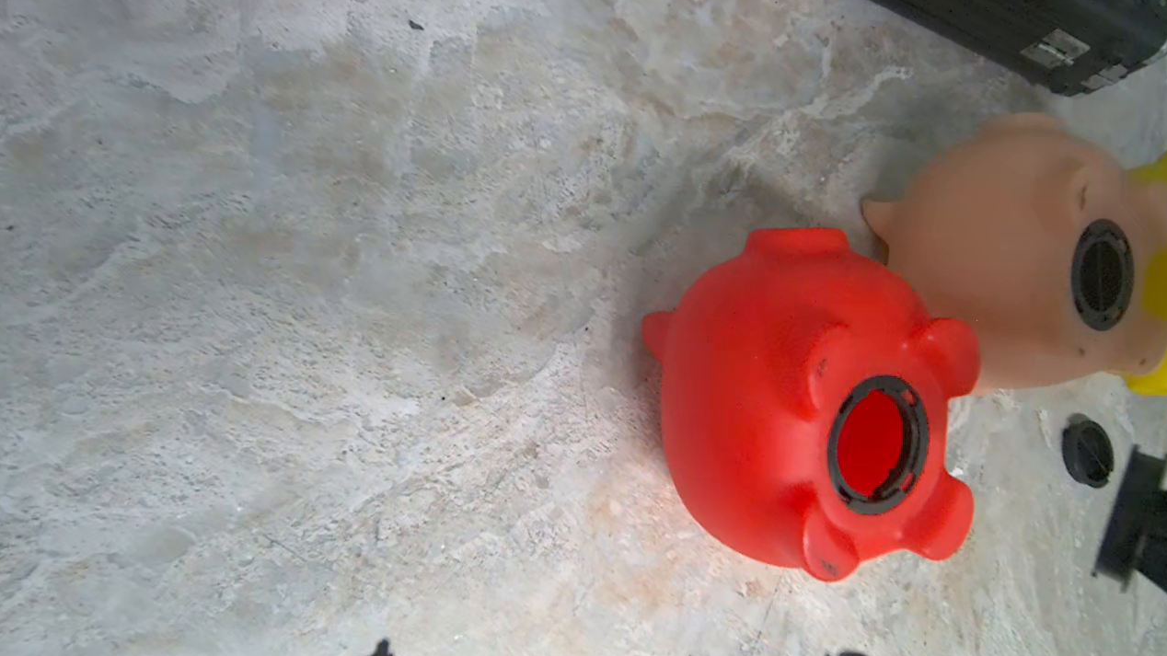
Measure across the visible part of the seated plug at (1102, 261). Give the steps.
True size ≈ 4.4 cm
Opposite edges: (1102, 219), (1102, 330)
Size in the image = 330 - 219 = 111 px
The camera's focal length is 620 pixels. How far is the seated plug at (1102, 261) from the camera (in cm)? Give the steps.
Depth = focal length * true size / size in the image = 620 * 4.4 / 111 = 24.6 cm
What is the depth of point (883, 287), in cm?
21.5
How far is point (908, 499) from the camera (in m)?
0.212
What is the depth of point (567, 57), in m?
0.297
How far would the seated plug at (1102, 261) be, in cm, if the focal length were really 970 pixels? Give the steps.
Depth = focal length * true size / size in the image = 970 * 4.4 / 111 = 38.5 cm
